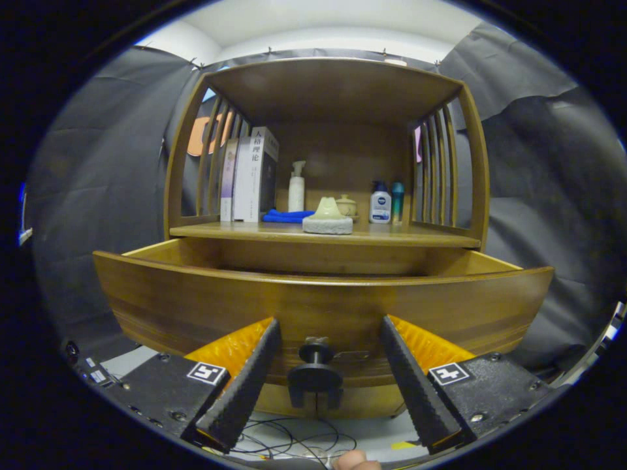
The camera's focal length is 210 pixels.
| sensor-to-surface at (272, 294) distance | 13.8 centimetres |
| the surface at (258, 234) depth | 29.1 centimetres |
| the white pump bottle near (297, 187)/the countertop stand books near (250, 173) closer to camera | The countertop stand books |
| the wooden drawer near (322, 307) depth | 13.6 centimetres |
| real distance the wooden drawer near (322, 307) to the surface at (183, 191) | 118.0 centimetres |
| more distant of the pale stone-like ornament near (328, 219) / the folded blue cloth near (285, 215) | The folded blue cloth |
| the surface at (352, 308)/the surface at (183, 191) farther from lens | The surface at (183, 191) |
